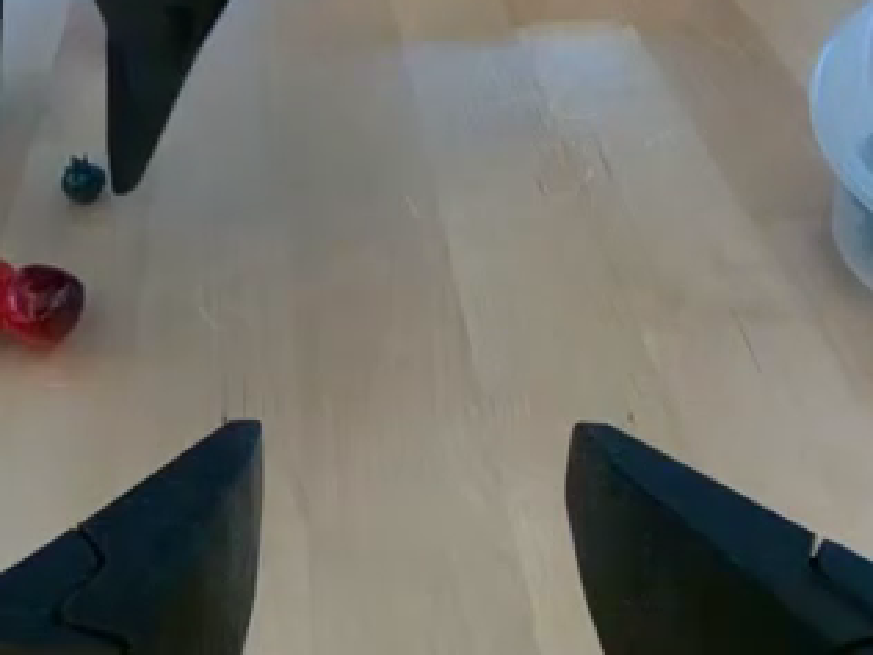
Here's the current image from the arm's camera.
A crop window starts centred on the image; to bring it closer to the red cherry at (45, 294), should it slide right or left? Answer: Left.
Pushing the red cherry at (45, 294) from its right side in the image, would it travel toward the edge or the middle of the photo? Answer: The edge.
